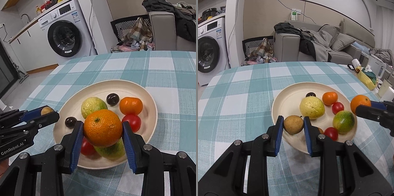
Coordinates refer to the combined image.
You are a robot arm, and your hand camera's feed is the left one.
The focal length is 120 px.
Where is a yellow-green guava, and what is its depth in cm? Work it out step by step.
Position in the image: (93, 106)
Edge pixels: (80, 111), (103, 101)
Size in the image = sqrt((103 - 80)**2 + (111 - 101)**2) = 25 px
Physical size ~ 4.5 cm
Depth = focal length * physical size / size in the image = 120 * 4.5 / 25 = 21.6 cm
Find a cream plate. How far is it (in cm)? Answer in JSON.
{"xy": [147, 97], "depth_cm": 21.7}
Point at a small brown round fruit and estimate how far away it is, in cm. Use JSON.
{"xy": [45, 110], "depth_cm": 19.0}
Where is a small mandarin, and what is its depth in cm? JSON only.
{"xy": [130, 105], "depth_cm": 19.6}
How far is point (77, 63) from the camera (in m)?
0.503
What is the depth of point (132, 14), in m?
1.398
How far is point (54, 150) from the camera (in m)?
0.073
